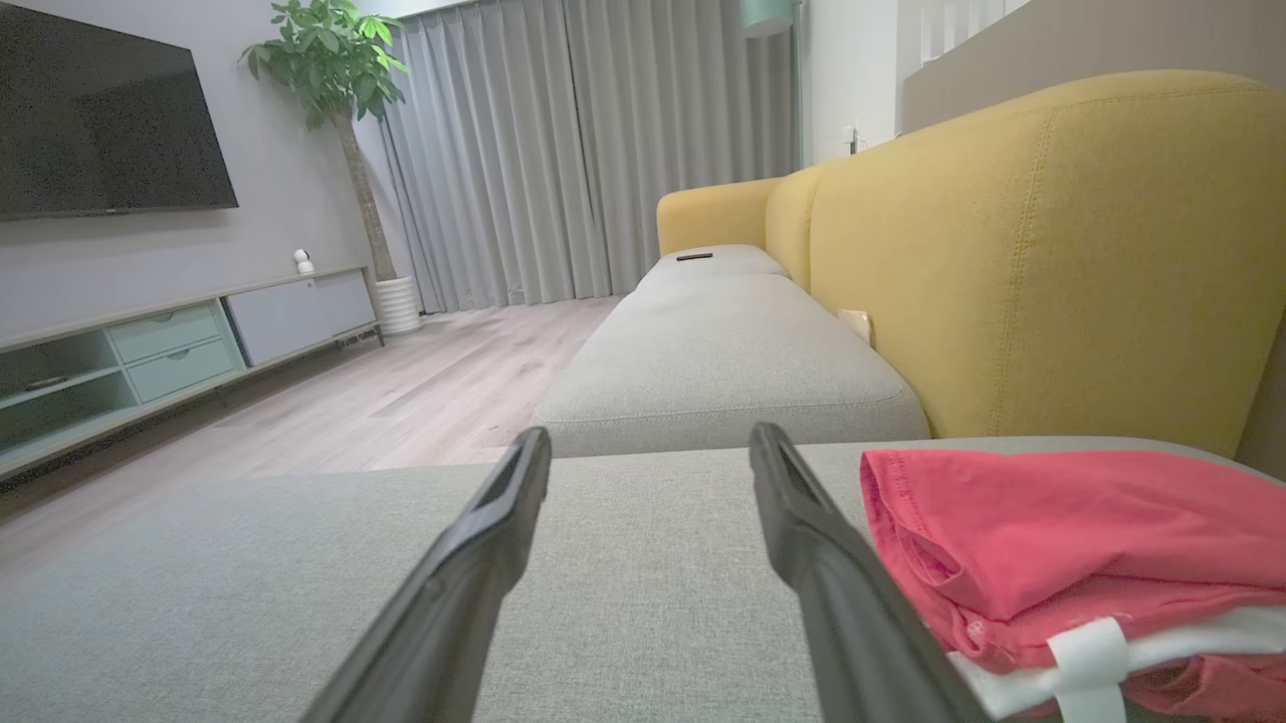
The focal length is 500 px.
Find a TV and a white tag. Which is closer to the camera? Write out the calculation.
TV: at (109, 144), depth ≈ 182.4 cm
White tag: at (1091, 649), depth ≈ 17.6 cm
Comparison: 17.6 < 182.4
Closer to the camera: white tag
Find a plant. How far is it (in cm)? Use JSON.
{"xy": [328, 58], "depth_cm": 268.1}
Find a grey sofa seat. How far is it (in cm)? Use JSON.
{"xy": [716, 354], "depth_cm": 77.2}
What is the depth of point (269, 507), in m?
0.462
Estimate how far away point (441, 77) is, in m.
3.464
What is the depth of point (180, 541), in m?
0.421
